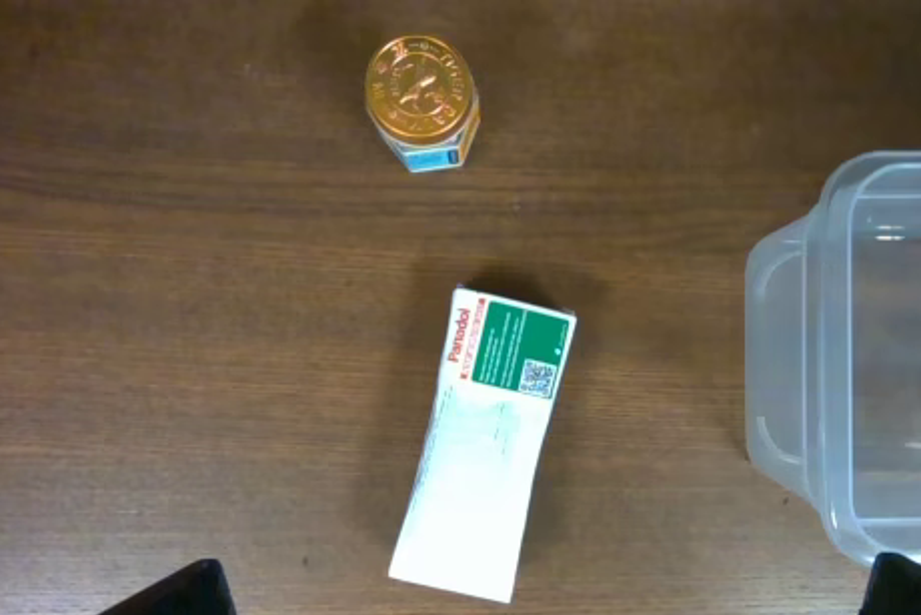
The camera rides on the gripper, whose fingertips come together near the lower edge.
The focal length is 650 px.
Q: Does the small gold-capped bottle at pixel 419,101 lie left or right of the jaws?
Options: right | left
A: left
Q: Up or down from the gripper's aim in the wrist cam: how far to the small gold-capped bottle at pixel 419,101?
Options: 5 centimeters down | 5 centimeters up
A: 5 centimeters up
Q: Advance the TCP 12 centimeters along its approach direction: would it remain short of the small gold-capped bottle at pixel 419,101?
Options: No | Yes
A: Yes
